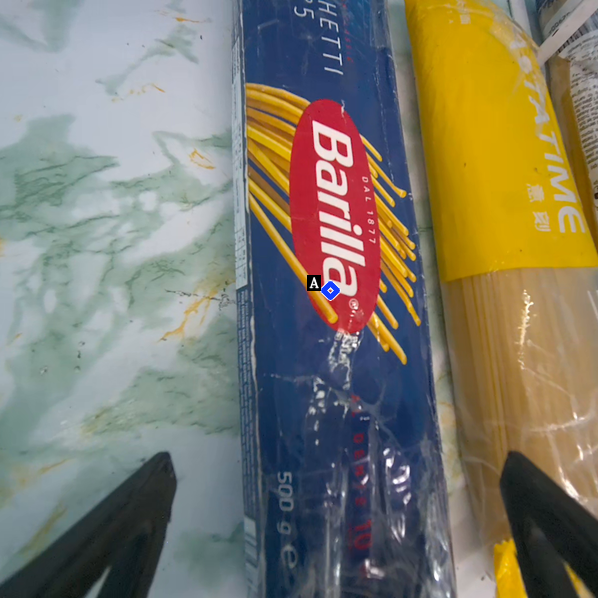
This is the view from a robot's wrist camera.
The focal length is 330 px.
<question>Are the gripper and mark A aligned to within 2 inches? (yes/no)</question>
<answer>yes</answer>
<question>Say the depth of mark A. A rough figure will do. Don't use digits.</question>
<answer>four inches</answer>
